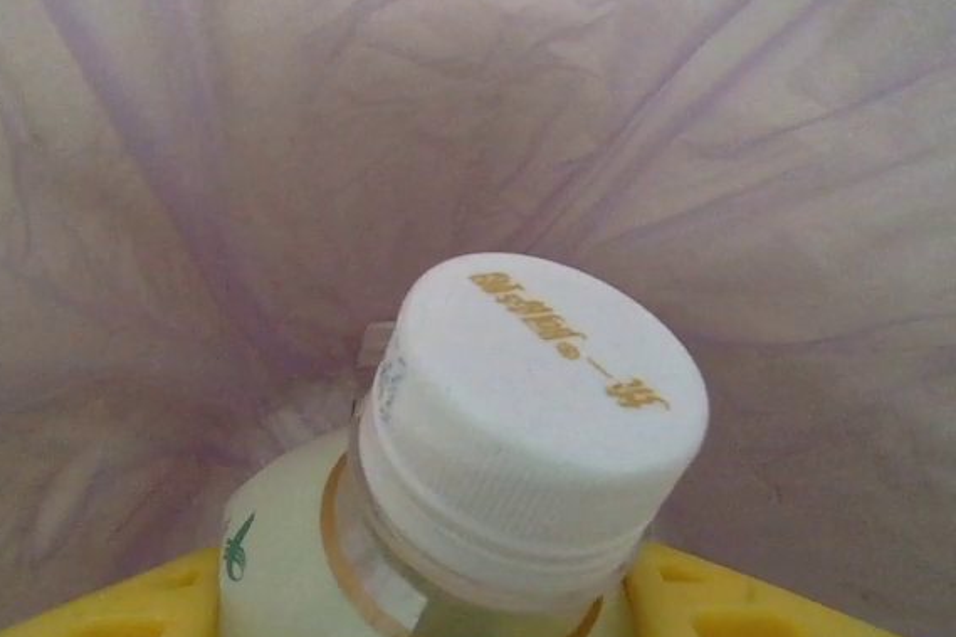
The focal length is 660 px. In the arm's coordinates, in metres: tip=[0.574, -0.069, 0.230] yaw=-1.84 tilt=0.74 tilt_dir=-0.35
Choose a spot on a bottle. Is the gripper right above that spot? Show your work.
Bottle: pixel (424, 567)
Where the gripper would land: (428, 582)
Error right in the picture ≈ -0.003 m
Error up in the picture ≈ 0.003 m
Picture right, in the arm's axes = (cos(yaw), sin(yaw)) = (cos(-1.84), sin(-1.84)) = (-0.266, -0.964)
Picture up, in the arm's axes = (-sin(yaw), cos(yaw)) = (0.964, -0.266)
Move = error right × picture right + error up × picture up = -0.003 × (-0.266, -0.964) + 0.003 × (0.964, -0.266) = (0.004, 0.002) m
New position = tip + move = (0.574, -0.069) + (0.004, 0.002) = (0.578, -0.067) m
Distance to move = √(0.004² + 0.002²) = 0.004 m
Lined up (within 0.02 m)? 0.004 < 0.02, so yes
